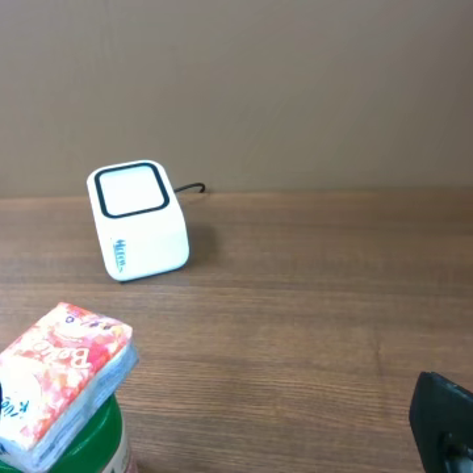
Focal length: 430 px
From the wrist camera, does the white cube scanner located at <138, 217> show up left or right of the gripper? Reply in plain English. Relative to the end effector, the white cube scanner located at <138, 217> falls on the left.
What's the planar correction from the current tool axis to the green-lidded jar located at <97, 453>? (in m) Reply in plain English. The alignment correction needed for the green-lidded jar located at <97, 453> in the gripper's own frame is 0.049m to the left and 0.099m down.
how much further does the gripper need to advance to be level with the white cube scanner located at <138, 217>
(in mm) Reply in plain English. Moving straight along its axis, the tool tip reaches the level of the white cube scanner located at <138, 217> after 328mm.
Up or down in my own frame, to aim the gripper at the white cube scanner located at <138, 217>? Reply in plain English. For pointing at the white cube scanner located at <138, 217>, the required vertical shift in the gripper's own frame is down.
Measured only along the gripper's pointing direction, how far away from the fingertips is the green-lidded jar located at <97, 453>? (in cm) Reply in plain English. Counting only the direction the gripper points, the green-lidded jar located at <97, 453> is ahead of the jaw tips by 6.1cm.
